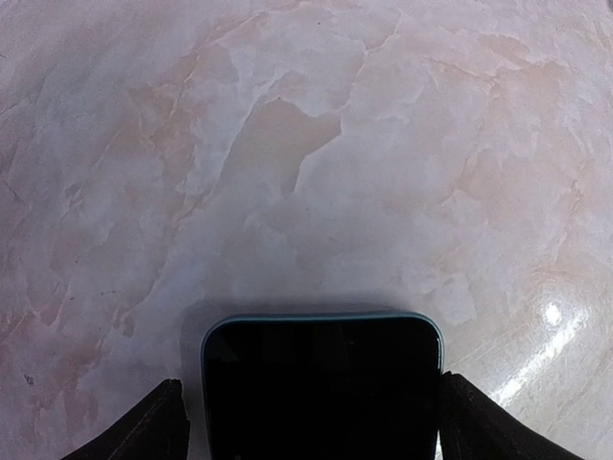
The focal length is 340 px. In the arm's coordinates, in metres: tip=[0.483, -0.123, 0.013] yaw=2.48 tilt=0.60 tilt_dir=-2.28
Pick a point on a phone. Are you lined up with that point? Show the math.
Phone: at (337, 387)
Going straight down, the gripper lands at: (311, 398)
Offset right in the image ≈ 0.008 m
Offset up in the image ≈ 0.005 m
Image right, in the arm's axes = (cos(yaw), sin(yaw)) = (cos(2.48), sin(2.48)) = (-0.789, 0.614)
Image up, in the arm's axes = (-sin(yaw), cos(yaw)) = (-0.614, -0.789)
Move = offset right · image right + offset up · image up = 0.008 · (-0.789, 0.614) + 0.005 · (-0.614, -0.789) = (-0.009, 0.001) m
Target = tip + move = (0.483, -0.123) + (-0.009, 0.001) = (0.474, -0.122) m
Distance to move = √((-0.009)² + 0.001²) = 0.009 m
Lined up (within 0.02 m)? 0.009 < 0.02, so yes
